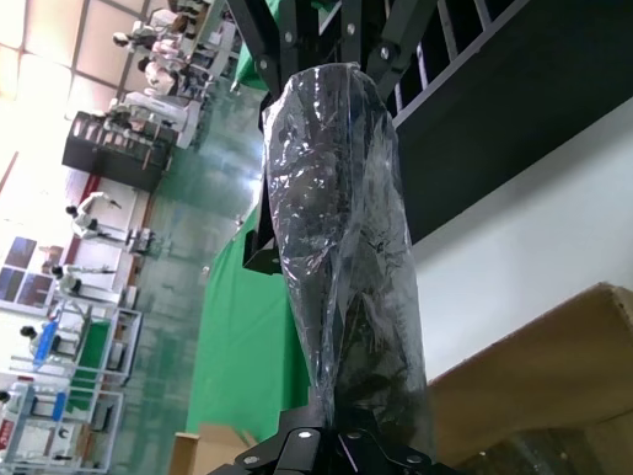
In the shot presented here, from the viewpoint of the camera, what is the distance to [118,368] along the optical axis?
5.984 meters

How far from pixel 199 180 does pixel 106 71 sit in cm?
280.8

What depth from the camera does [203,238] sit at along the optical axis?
4970 millimetres

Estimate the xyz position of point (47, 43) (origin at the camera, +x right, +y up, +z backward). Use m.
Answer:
(-3.840, 2.763, -6.670)

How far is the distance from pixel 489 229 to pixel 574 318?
28.5 cm

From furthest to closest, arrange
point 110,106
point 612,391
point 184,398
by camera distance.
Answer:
point 110,106
point 184,398
point 612,391

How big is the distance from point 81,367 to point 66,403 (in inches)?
17.14

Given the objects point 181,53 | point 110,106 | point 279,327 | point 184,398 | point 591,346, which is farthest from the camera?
point 110,106

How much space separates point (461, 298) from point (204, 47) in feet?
18.790

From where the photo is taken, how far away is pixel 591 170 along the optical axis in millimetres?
432

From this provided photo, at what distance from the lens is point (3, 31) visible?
6.509 m

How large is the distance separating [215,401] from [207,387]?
0.304ft

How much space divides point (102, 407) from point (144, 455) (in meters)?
1.583

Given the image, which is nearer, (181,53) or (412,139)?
(412,139)

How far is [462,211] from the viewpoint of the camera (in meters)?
0.560

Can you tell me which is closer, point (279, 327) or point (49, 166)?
point (279, 327)

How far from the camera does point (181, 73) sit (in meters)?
6.267

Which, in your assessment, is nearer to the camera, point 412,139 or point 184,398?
point 412,139

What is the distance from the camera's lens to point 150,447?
4.433 m

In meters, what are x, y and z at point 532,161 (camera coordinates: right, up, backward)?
(0.219, 0.077, -0.489)

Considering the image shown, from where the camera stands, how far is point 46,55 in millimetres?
6815

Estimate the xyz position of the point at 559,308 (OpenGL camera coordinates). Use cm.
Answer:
(11.9, -3.4, -23.7)

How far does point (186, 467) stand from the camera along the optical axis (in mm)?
1107
